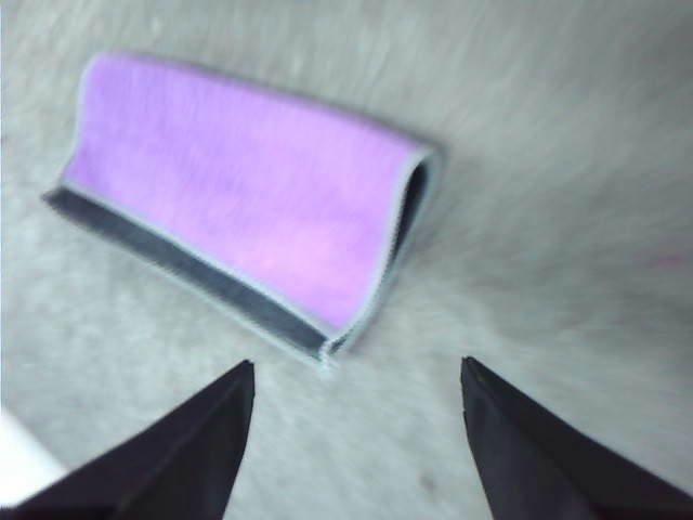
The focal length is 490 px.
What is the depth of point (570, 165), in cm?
20.2
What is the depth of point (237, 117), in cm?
27.4
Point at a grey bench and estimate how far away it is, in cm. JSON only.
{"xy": [552, 164], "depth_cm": 20.5}
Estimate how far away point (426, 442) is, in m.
0.22
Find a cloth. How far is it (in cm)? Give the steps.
Position in the image: (244, 200)
Edges: (197, 287), (275, 91)
Size in pixels = sqrt((275 - 197)^2 + (287 - 91)^2) = 211 px
True size: about 11.8 cm
Distance from the camera = focal length * true size / size in pixels = 490 * 11.8 / 211 = 27.4 cm
